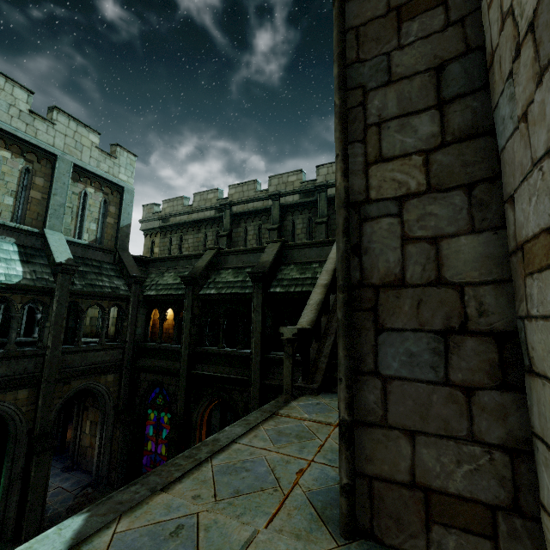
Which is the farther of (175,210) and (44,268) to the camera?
(175,210)

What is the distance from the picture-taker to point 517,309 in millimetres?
1635

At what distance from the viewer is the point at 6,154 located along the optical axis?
34.7 ft

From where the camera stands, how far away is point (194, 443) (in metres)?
11.3

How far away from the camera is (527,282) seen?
1.49 meters

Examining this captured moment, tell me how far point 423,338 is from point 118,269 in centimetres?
1512

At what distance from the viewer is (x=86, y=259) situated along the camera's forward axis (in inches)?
504

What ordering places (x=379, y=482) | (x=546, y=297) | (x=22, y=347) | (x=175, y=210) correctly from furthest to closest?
(x=175, y=210)
(x=22, y=347)
(x=379, y=482)
(x=546, y=297)

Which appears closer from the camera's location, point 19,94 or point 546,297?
point 546,297

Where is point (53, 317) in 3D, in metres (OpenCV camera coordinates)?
(-8.35, 1.60, 10.38)

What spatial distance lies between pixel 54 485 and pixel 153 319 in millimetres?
9562

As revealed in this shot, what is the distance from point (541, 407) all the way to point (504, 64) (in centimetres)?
194

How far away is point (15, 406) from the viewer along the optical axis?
9.45 meters

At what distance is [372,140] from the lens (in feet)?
7.27

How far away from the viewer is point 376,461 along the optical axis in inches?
73.0

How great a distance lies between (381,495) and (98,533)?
1866 millimetres

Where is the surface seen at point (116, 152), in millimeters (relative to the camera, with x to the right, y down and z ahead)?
(-8374, -6467, 14523)

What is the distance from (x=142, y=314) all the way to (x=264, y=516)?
1338 cm

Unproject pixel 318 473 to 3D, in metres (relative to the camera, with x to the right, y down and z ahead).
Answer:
(0.41, 1.88, 2.61)

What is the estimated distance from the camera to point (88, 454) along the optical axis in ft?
43.7

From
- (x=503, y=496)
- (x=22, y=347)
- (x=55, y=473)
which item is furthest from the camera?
(x=22, y=347)

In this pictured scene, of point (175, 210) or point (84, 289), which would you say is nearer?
point (84, 289)

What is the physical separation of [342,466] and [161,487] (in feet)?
5.21
